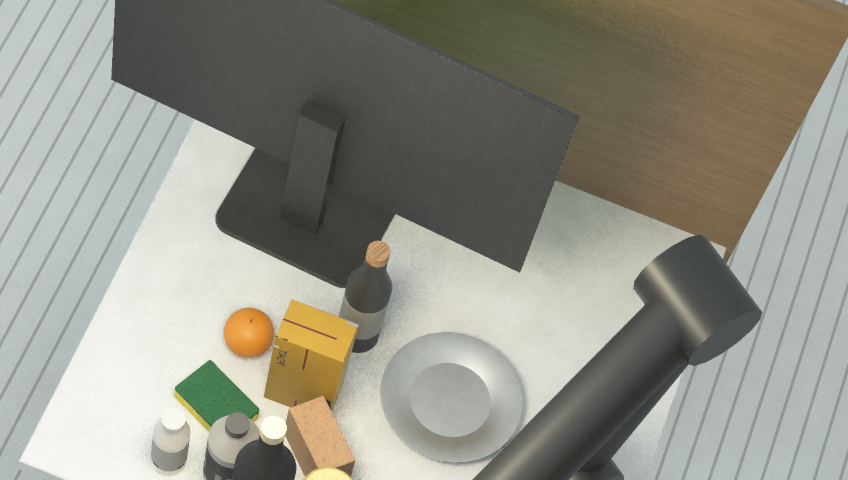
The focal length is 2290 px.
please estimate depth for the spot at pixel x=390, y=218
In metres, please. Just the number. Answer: 3.21
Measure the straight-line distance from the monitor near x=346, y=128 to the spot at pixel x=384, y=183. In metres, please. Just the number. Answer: 0.11
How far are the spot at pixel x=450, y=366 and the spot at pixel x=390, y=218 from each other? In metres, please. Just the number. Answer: 0.24
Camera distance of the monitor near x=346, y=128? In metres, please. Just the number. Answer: 2.98
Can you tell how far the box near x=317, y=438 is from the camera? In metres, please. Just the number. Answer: 2.95
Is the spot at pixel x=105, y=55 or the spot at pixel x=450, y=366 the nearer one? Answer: spot at pixel x=450, y=366
